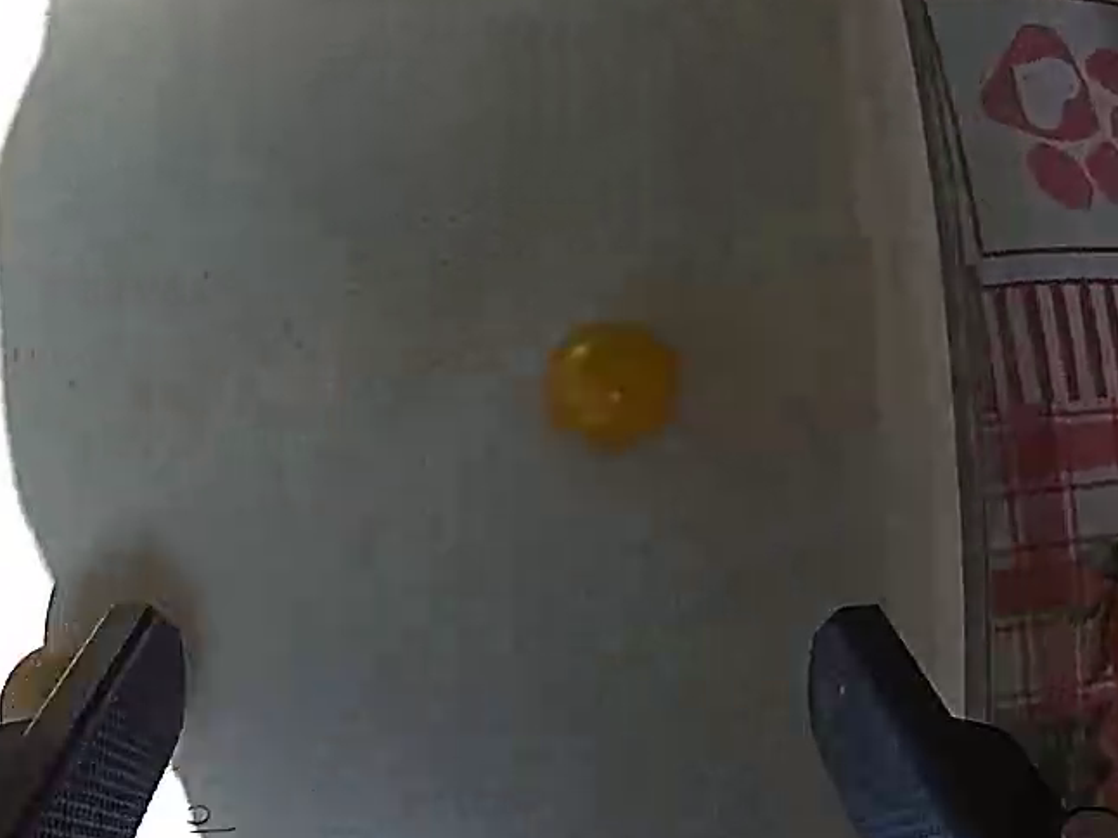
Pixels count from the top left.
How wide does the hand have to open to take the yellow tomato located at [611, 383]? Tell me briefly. Somewhere near 2.2cm.
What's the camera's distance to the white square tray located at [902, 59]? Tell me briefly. Somewhere near 18.2cm.
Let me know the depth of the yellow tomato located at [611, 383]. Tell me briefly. Roughly 17.0cm.
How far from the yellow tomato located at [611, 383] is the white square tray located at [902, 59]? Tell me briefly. The distance is about 8.2cm.
